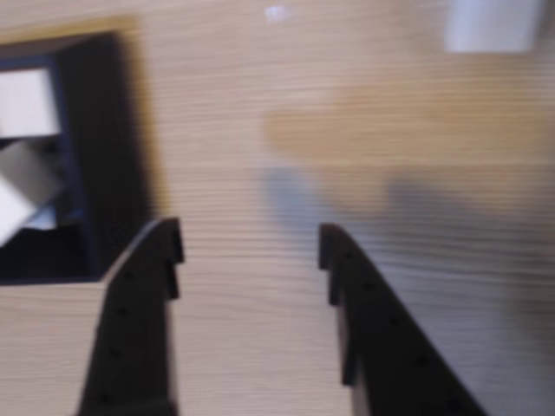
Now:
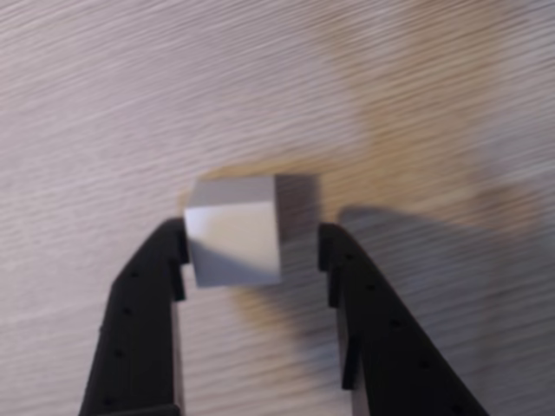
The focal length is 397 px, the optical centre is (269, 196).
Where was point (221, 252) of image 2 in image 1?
out of view
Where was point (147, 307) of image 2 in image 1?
on the gripper
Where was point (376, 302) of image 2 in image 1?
on the gripper
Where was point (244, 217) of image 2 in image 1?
out of view
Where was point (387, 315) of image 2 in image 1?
on the gripper
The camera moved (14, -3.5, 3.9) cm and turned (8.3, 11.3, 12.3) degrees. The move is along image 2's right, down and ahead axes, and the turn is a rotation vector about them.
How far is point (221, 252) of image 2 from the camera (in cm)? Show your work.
In image 1: out of view, so can't triangulate
Depth ≈ 11.7 cm
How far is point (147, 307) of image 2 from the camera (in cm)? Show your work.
In image 1: it moves with the camera, so can't triangulate
Depth ≈ 8.8 cm
